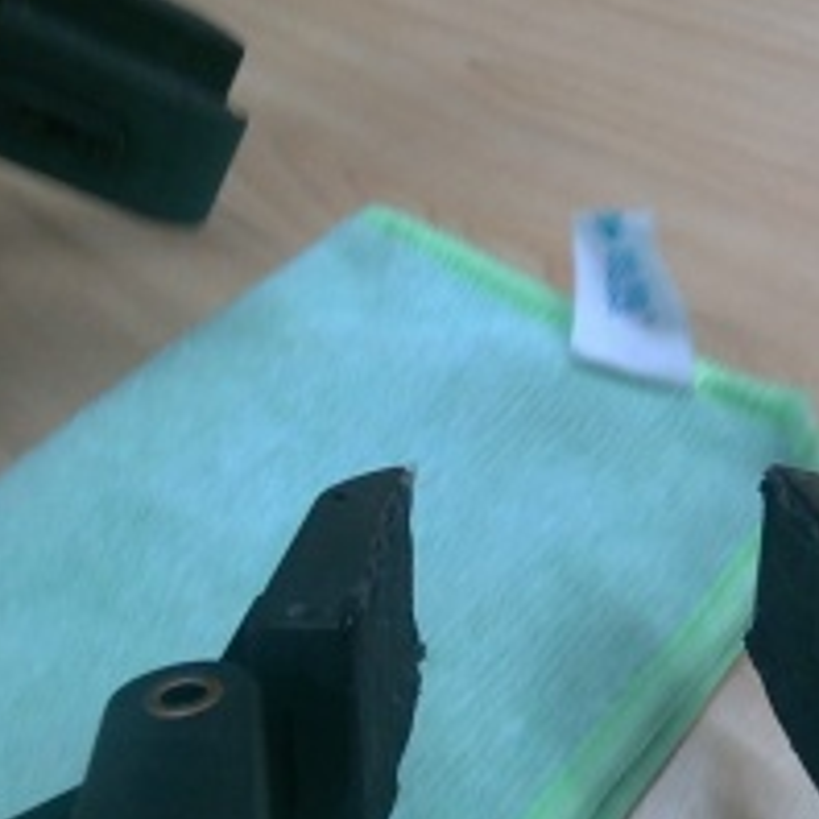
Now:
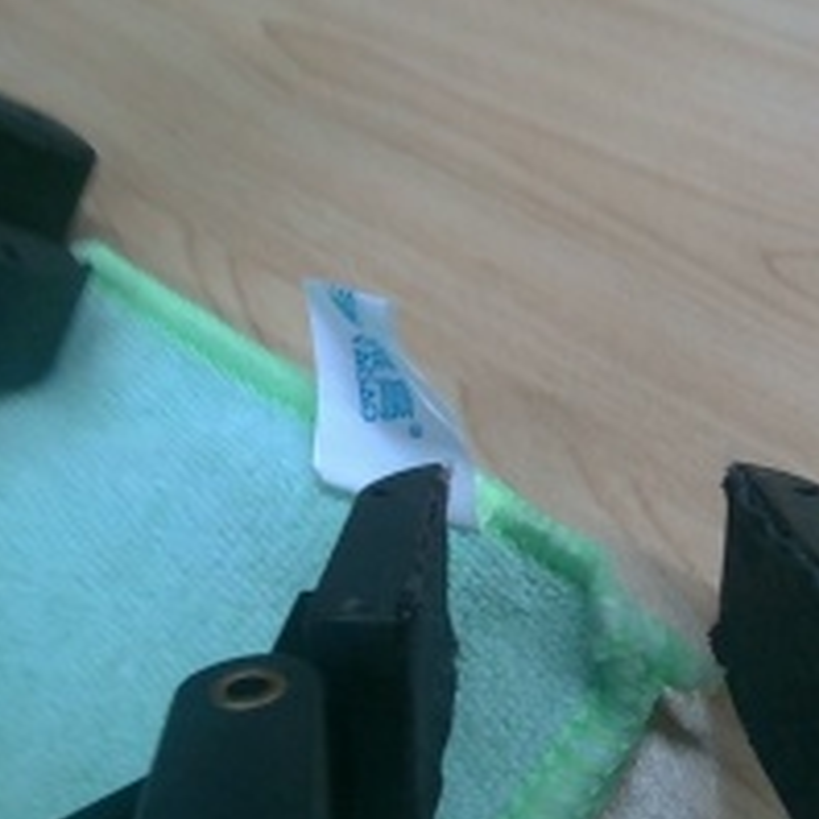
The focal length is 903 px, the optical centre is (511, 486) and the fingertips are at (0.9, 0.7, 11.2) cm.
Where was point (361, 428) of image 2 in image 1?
[609, 318]
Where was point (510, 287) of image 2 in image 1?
[688, 248]
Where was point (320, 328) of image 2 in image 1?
[582, 248]
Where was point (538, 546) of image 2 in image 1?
[742, 397]
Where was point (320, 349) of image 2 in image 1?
[580, 262]
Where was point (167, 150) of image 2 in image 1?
[403, 152]
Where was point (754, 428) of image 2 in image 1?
out of view
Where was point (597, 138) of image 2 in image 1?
[747, 144]
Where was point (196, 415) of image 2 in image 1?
[468, 320]
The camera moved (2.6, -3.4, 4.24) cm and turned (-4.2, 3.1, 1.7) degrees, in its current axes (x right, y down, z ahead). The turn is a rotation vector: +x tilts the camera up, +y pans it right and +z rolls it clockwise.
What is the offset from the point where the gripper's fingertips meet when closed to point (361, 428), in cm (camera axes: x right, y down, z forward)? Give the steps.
In image 1: (609, 318)
Lens distortion: small
Without the rotation = (609, 318) rotated by (4.2, -3.1, -1.7) degrees = (555, 247)
Parallax in x = 555 - 361 = 194 px
Pixels from centre = 555 - 511 = 44 px
Depth = (focal length · move right - pixels from centre · move ahead) / parallax = (903 · 2.6 - 44 · 4.24) / 194 = (2347.8 - 186.56) / 194 = 2161.24 / 194 = 11.1 cm
Right of the camera = (x - centre x) · depth / focal length = (361 - 511) · 11.1 / 903 = -1.8 cm
Down from the camera = (y - centre y) · depth / focal length = (428 - 486) · 11.1 / 903 = -0.7 cm
From the fingertips = (right, down, depth) - fingertips = (-1.8, -0.7, 11.1) - (0.9, 0.7, 11.2) = (-2.7, -1.4, -0.1) cm
Between the fingers? maybe
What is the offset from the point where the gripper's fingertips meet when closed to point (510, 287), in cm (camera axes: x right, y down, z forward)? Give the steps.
In image 1: (688, 248)
Lens distortion: small
Without the rotation = (688, 248) rotated by (4.2, -3.1, -1.7) degrees = (633, 174)
Parallax in x = 633 - 510 = 123 px
Pixels from centre = 633 - 511 = 122 px
Depth = (focal length · move right - pixels from centre · move ahead) / parallax = (903 · 2.6 - 122 · 4.24) / 123 = (2347.8 - 517.28) / 123 = 1830.52 / 123 = 14.9 cm
Right of the camera = (x - centre x) · depth / focal length = (510 - 511) · 14.9 / 903 = 0.0 cm
Down from the camera = (y - centre y) · depth / focal length = (287 - 486) · 14.9 / 903 = -3.3 cm
From the fingertips = (right, down, depth) - fingertips = (0.0, -3.3, 14.9) - (0.9, 0.7, 11.2) = (-0.9, -4.0, 3.7) cm
Between the fingers? no
